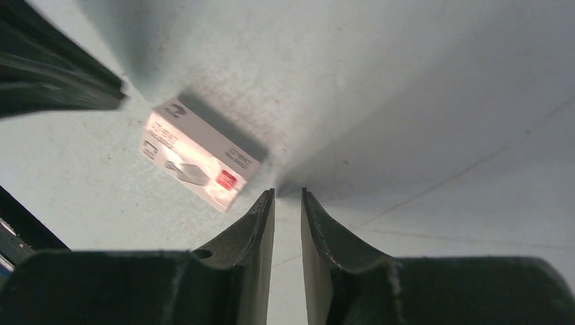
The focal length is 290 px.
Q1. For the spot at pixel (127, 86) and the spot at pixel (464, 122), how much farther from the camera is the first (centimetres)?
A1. about 3.3 cm

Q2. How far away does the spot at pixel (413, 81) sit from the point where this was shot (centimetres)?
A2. about 11.5 cm

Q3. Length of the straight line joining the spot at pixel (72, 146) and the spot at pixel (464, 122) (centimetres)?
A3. about 21.4 cm

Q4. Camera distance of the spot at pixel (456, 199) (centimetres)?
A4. about 13.2 cm

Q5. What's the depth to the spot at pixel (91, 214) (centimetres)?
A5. about 20.4 cm

